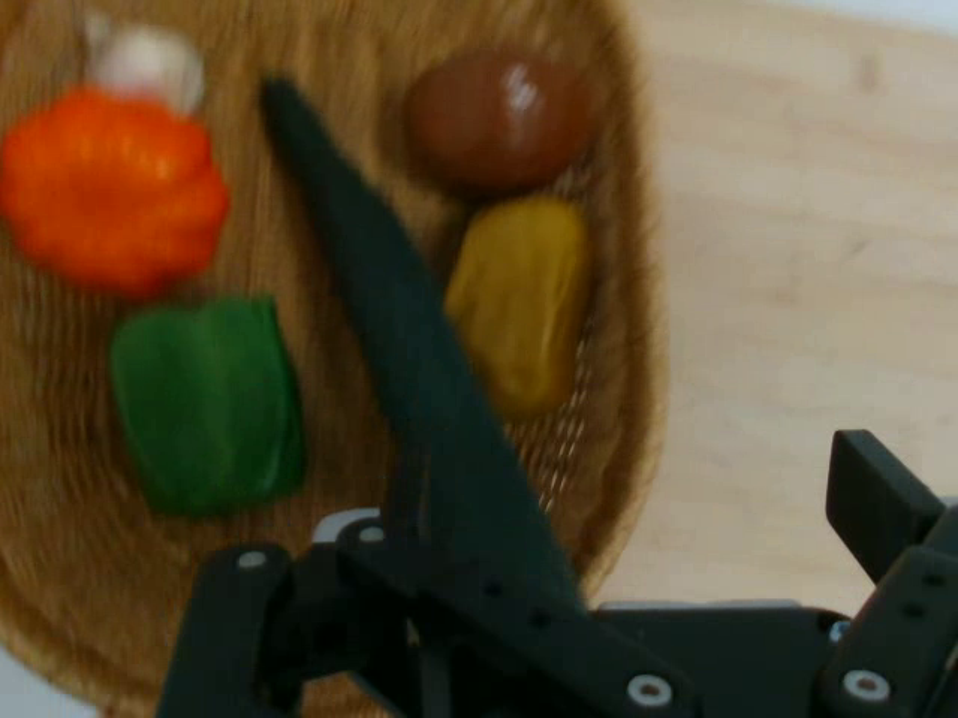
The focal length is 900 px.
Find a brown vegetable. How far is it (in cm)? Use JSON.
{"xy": [497, 118], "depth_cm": 35.9}
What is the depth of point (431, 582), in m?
0.121
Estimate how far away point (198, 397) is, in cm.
32.3
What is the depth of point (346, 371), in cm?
38.3
